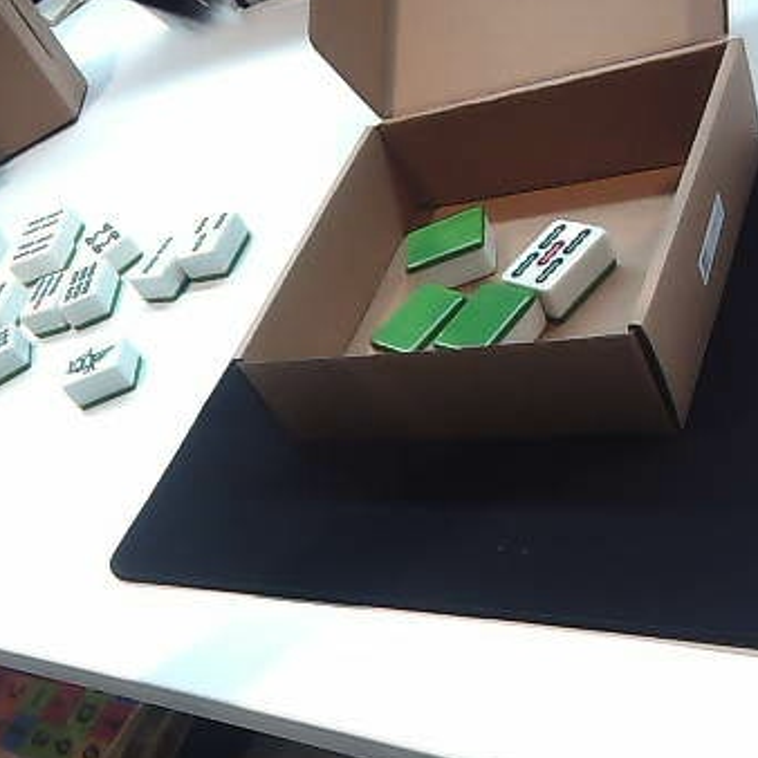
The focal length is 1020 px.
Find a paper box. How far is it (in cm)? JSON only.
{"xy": [593, 102], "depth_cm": 51.5}
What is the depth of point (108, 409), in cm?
63.7
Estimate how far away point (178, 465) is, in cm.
56.0
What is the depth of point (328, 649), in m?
0.429
